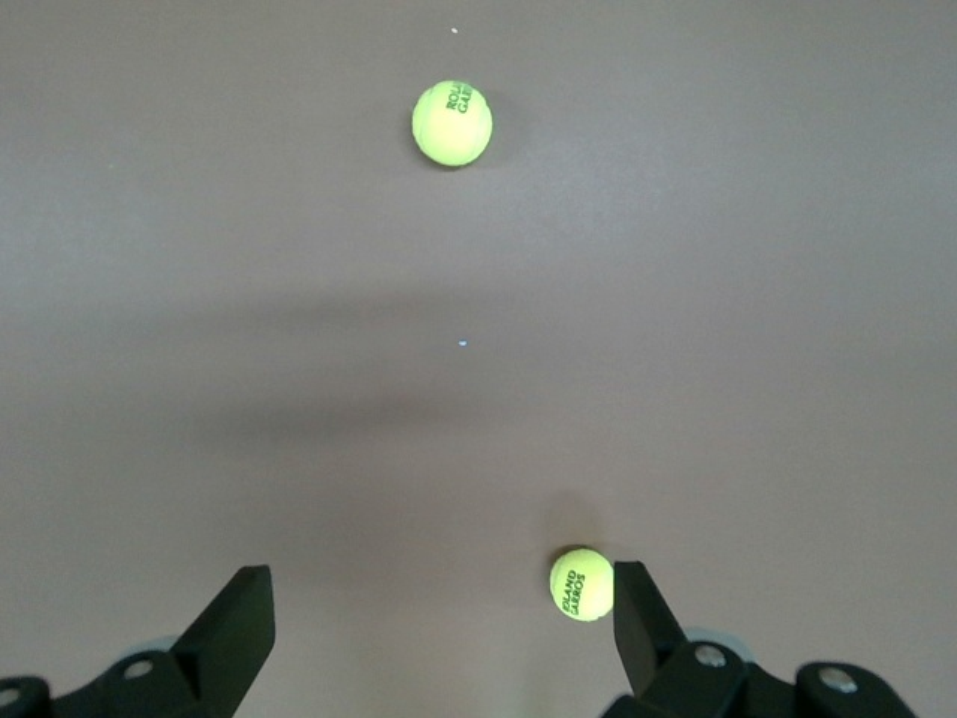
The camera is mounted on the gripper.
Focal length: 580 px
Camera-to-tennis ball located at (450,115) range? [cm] 47.0
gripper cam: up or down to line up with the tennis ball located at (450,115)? up
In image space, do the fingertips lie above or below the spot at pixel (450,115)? below
